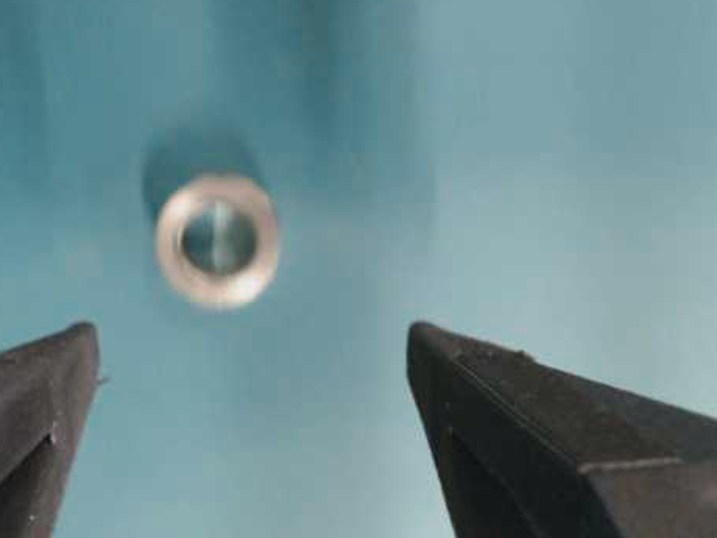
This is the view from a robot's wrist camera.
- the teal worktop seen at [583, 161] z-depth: 18.3 centimetres.
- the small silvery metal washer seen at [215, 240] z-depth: 17.6 centimetres.
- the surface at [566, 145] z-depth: 18.2 centimetres.
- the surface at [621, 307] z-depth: 18.9 centimetres.
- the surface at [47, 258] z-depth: 17.6 centimetres.
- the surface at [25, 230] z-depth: 17.4 centimetres.
